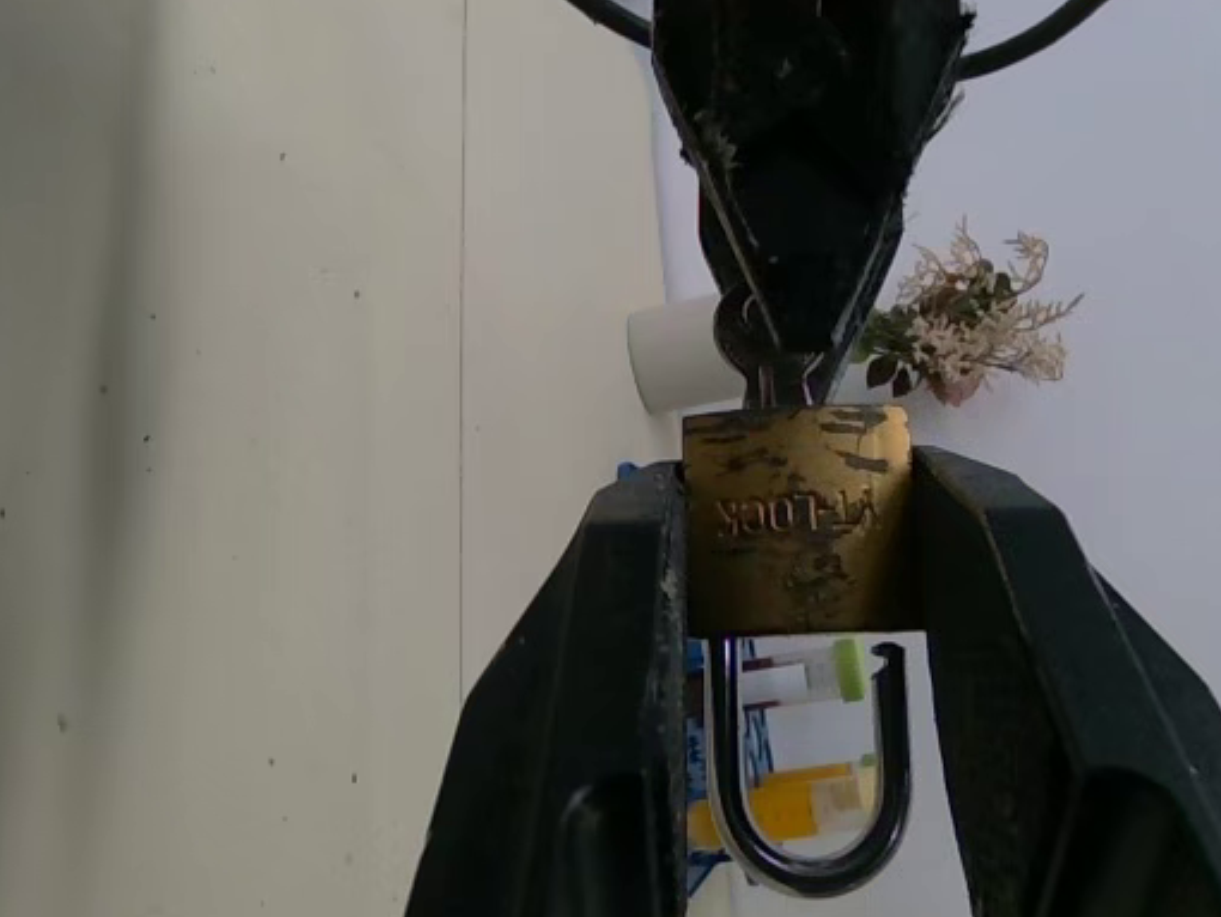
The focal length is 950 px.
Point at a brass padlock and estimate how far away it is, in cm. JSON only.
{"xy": [796, 520], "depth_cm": 9.6}
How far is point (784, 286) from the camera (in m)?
0.099
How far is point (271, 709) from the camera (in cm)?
22.9
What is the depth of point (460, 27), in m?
0.447
